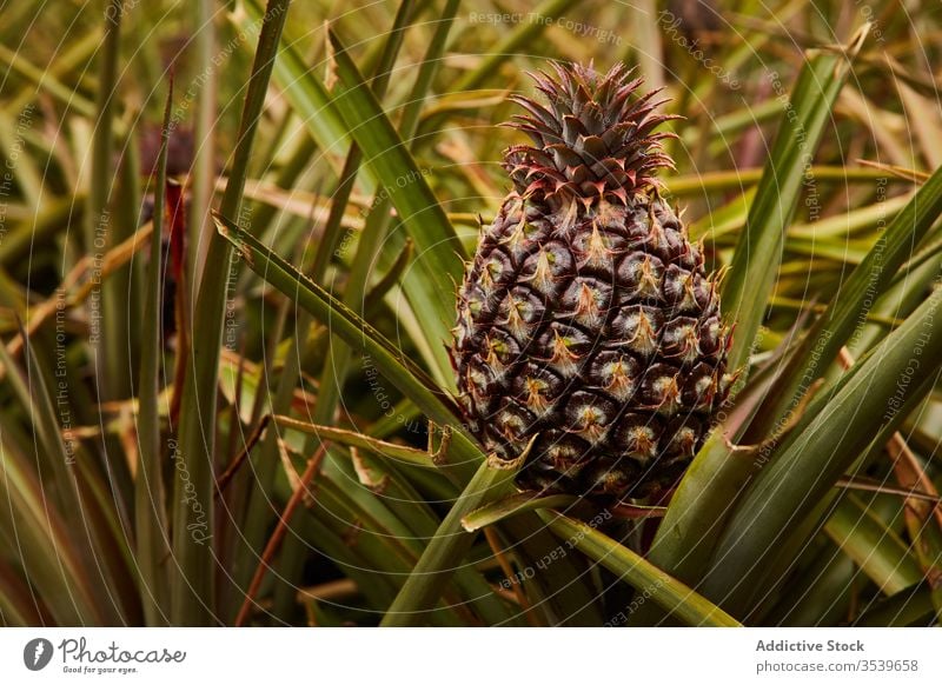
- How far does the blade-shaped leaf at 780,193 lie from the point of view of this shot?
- I'd say 73.6 cm.
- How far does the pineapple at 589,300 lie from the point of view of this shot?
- I'd say 64.6 cm.
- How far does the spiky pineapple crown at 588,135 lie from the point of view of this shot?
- I'd say 65.8 cm.
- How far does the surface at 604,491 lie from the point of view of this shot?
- I'd say 67.5 cm.
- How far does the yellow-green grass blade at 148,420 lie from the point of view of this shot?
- I'd say 70.1 cm.
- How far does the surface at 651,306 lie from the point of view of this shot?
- I'd say 65.2 cm.
